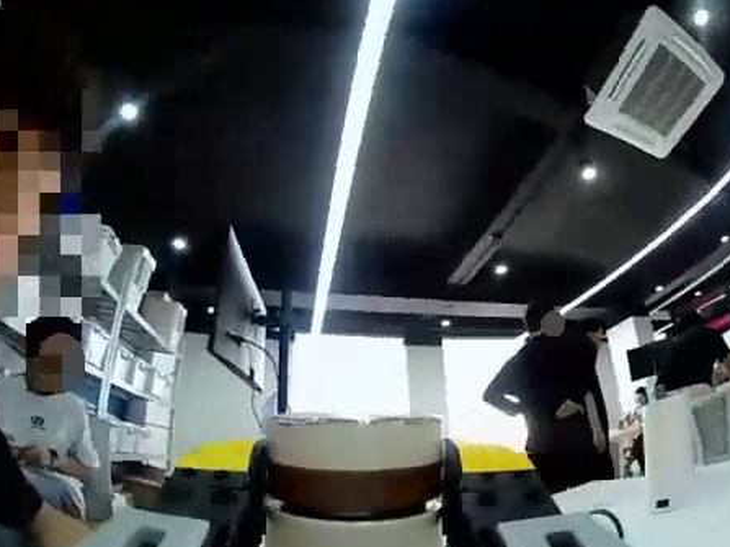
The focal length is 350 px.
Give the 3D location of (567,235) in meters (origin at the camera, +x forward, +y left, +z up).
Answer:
(3.311, -2.224, 0.429)

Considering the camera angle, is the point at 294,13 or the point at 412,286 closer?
the point at 294,13

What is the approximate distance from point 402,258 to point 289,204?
141.3 centimetres

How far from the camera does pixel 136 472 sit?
201.9cm

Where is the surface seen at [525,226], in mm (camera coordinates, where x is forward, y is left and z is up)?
(3221, -1626, 490)

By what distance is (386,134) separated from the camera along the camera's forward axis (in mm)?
2399

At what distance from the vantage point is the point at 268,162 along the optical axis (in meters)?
2.558

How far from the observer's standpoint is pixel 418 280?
4.162 metres

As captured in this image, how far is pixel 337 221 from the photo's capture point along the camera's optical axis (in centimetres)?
255.9

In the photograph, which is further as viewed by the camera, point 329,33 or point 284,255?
point 284,255

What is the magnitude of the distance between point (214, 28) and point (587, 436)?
10.085ft

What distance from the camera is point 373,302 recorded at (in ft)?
14.912

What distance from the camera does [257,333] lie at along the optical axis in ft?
3.510

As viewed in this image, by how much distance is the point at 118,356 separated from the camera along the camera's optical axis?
1935mm

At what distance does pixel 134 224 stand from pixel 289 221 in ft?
5.766

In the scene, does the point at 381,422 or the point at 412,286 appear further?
the point at 412,286

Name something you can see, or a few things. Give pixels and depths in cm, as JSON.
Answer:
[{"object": "cup lid", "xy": [355, 461], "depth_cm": 8.6}]

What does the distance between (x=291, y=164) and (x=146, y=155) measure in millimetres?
1275
